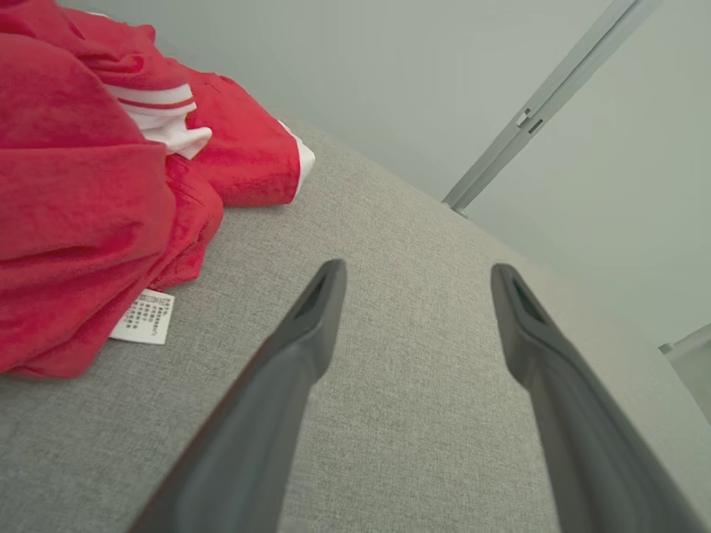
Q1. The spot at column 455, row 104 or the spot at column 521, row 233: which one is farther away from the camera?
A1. The spot at column 521, row 233.

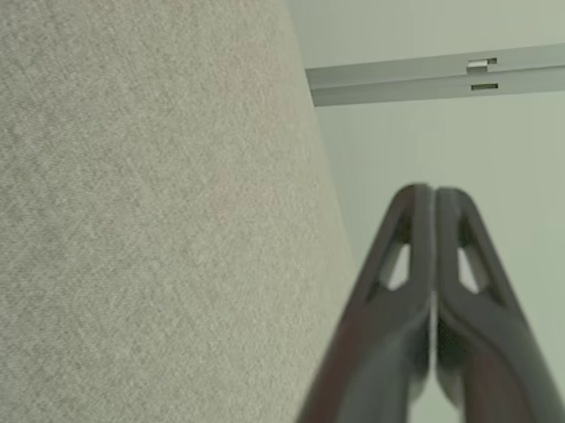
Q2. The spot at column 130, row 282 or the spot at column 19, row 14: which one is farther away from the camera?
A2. The spot at column 130, row 282.

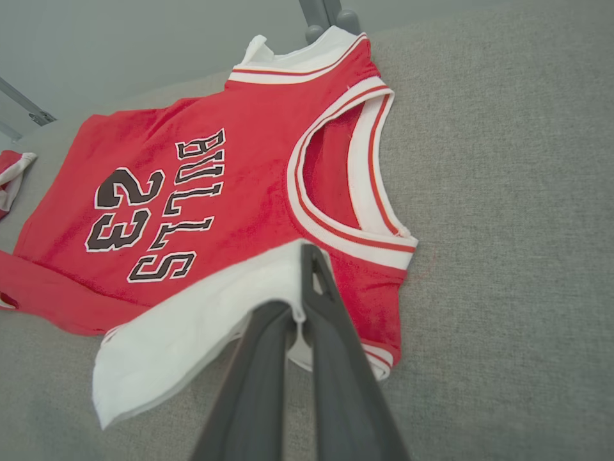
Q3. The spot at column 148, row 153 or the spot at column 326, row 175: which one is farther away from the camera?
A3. The spot at column 148, row 153.

